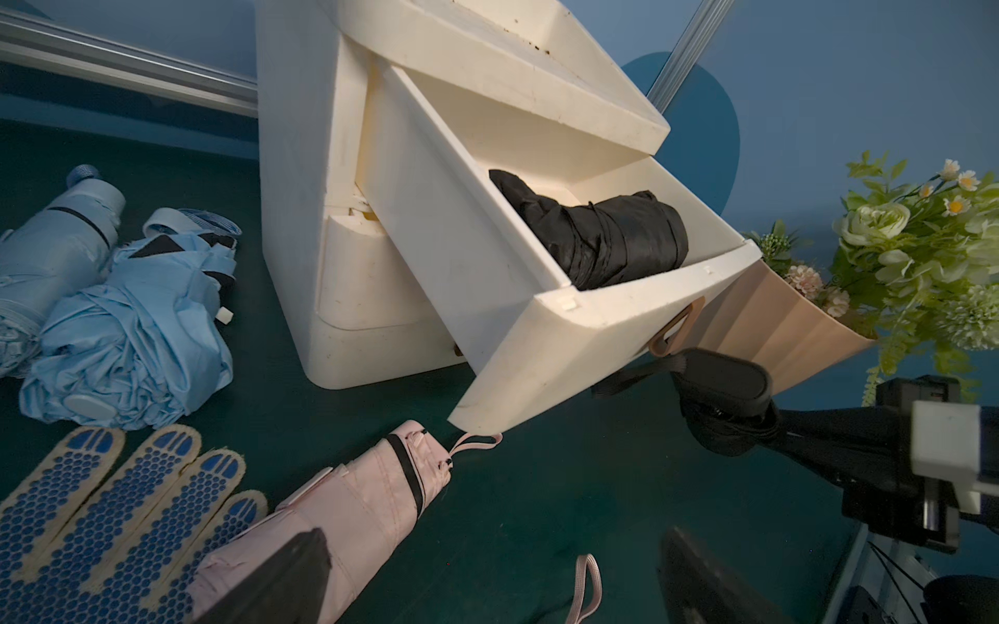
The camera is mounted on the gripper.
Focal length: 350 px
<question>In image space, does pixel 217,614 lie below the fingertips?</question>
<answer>yes</answer>
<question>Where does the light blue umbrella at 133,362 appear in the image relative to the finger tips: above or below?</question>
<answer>above</answer>
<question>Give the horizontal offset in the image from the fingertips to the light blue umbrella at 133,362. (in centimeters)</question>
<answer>left: 20.3 centimeters</answer>
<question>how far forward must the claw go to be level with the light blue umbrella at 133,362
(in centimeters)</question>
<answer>10.8 centimeters</answer>
